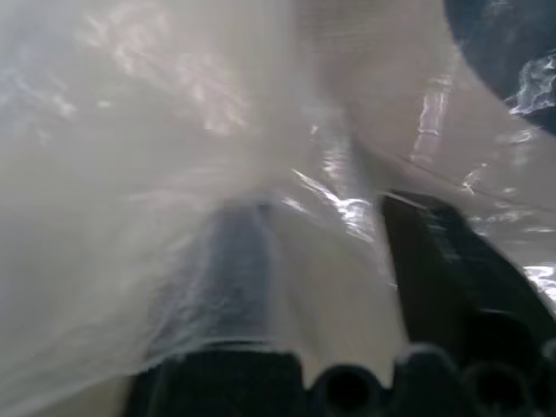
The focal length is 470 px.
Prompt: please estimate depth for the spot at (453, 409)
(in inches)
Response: 2.1 inches

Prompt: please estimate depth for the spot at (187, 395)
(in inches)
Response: 2.2 inches

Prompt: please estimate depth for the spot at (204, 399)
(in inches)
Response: 2.2 inches

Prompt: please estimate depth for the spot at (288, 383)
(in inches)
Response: 2.3 inches

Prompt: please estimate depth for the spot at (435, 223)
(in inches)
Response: 3.1 inches

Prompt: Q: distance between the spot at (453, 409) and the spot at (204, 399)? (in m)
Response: 0.029 meters

